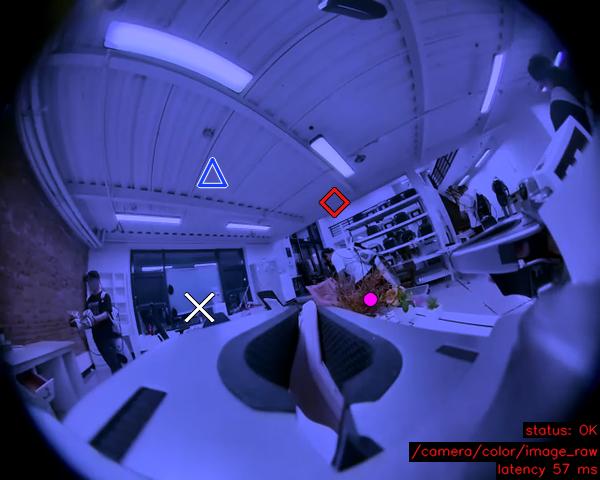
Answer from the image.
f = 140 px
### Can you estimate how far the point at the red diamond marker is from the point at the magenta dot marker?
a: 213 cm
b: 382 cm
b: 382 cm

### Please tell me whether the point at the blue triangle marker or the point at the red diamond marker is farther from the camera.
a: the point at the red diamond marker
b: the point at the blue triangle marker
a: the point at the red diamond marker

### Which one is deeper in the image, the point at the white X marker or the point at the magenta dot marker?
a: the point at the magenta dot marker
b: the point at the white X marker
b: the point at the white X marker

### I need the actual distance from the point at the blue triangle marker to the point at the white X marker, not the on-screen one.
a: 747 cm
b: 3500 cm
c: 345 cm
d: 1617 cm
c: 345 cm

